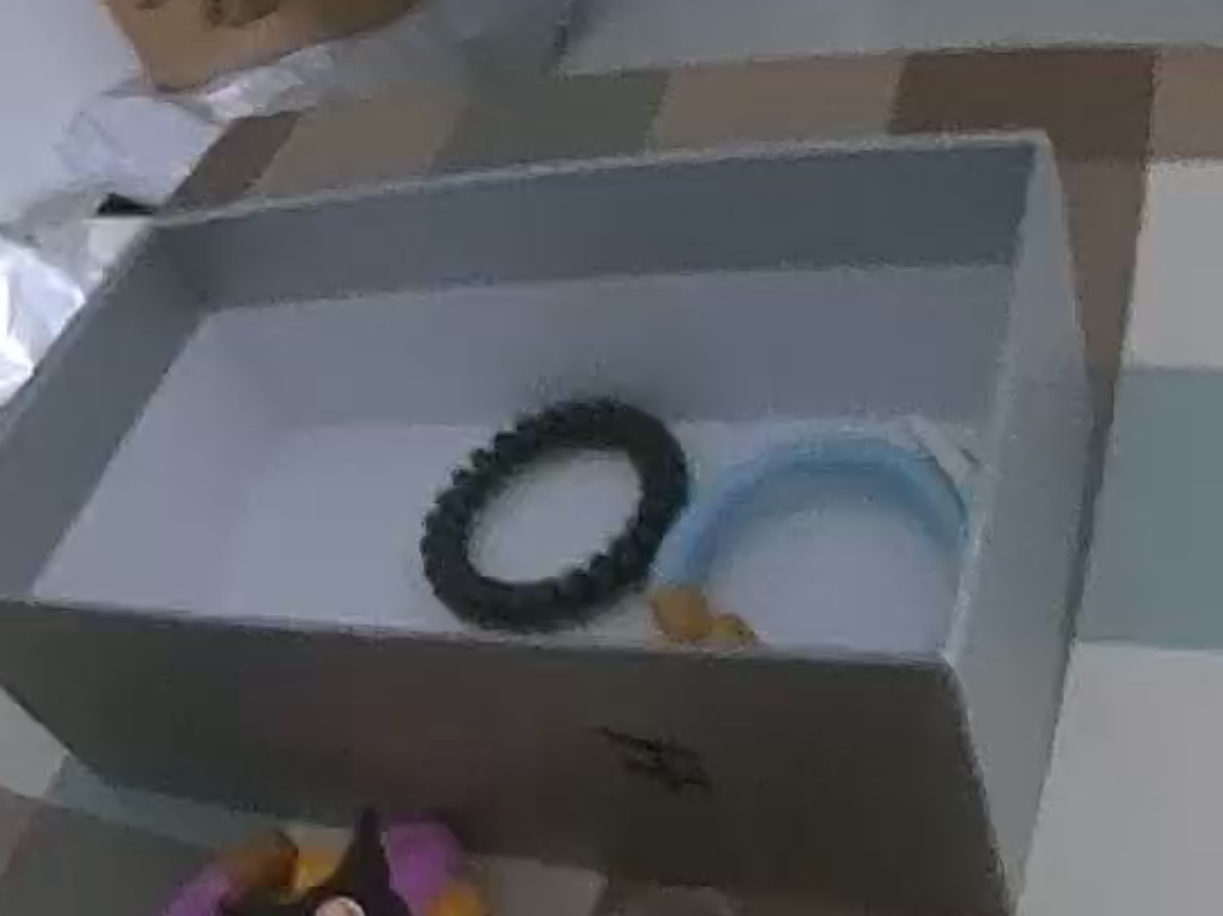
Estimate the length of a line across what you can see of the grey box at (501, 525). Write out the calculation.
Actual size ≈ 11.3 cm
Opposite edges: (464, 832), (546, 170)
Size in pixels = √((546 − 464)² + (832 − 170)²) = 667 px
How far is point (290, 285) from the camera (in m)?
0.28
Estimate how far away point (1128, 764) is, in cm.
19.9
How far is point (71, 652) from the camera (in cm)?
21.4
